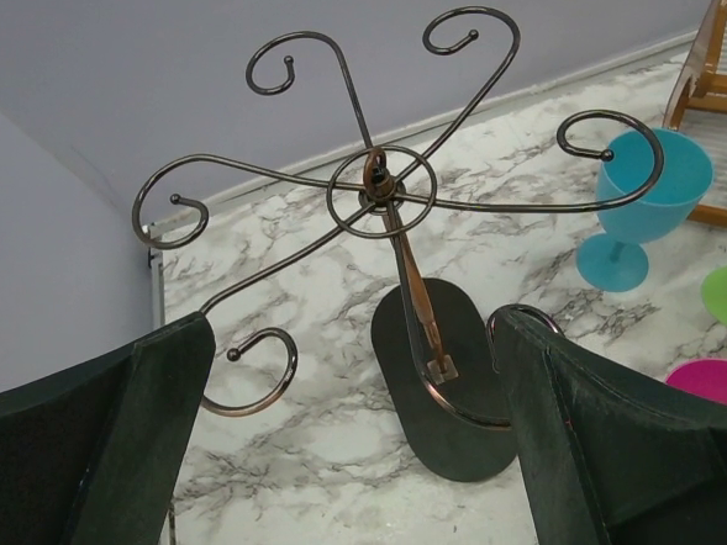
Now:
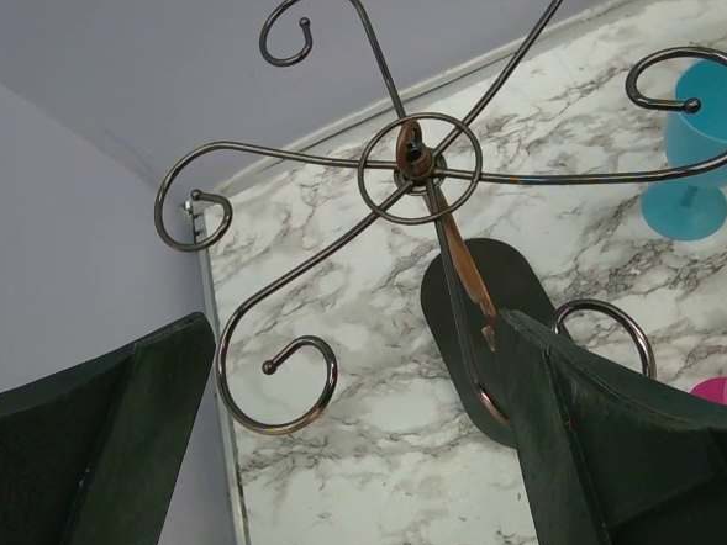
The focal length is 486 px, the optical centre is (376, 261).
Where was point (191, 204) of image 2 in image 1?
[149, 228]
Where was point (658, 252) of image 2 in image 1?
[589, 300]
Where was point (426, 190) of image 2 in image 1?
[387, 211]
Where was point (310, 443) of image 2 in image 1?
[250, 472]
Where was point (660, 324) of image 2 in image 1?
hidden
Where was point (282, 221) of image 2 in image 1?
[240, 250]
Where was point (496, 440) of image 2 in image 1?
[436, 472]
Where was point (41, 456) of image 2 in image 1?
on the gripper
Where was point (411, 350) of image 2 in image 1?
[358, 382]
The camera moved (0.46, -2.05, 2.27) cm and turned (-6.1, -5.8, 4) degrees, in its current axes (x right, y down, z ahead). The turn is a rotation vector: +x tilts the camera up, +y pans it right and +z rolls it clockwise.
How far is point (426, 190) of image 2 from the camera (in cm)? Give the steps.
In image 1: (387, 211)
Lens distortion: small
Corrected for the turn = (387, 211) rotated by (6.1, 5.8, -4) degrees = (432, 155)
Shift in y = 155 − 190 = -35 px
Pixels from centre = 155 − 261 = -106 px
Depth = (focal length × move down − pixels from centre × move ahead) ÷ shift = (486 × (-2.05) − (-106) × 2.27) ÷ (-35) = (-996.3 − (-240.62)) ÷ (-35) = -755.68 ÷ (-35) = 21.6 cm
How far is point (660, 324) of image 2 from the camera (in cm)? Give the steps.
In image 1: hidden, so can't triangulate
Depth ≈ 44.9 cm
